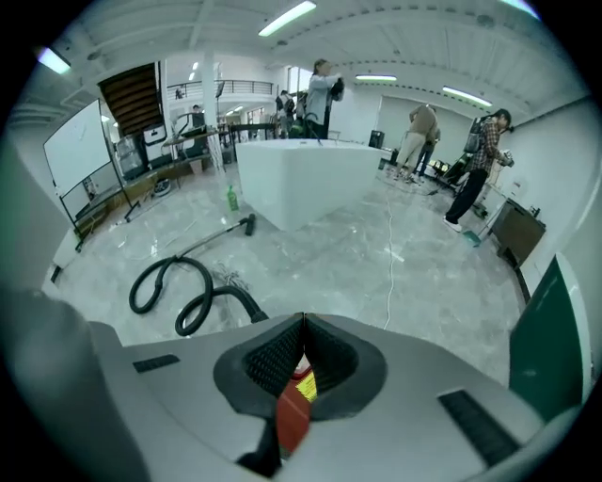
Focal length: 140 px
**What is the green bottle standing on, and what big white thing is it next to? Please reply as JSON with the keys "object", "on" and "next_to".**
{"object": "green bottle", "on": "floor", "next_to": "white counter-like block"}

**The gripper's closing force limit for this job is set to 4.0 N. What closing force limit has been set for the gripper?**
The gripper's closing force limit is set to 4.0 N.

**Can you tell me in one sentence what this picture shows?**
A wide fisheye view from just behind a gripper shows a bright indoor room with a shiny tiled floor, a large white counter-like block, a black hose on the floor and several people standing around.

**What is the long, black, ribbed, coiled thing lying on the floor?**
A vacuum cleaner hose

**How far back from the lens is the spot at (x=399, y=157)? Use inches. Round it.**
96 inches, roughly.

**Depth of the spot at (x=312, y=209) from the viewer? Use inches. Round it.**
Estimated at 44 inches.

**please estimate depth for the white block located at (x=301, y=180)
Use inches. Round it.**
It's roughly 34 inches from the lens.

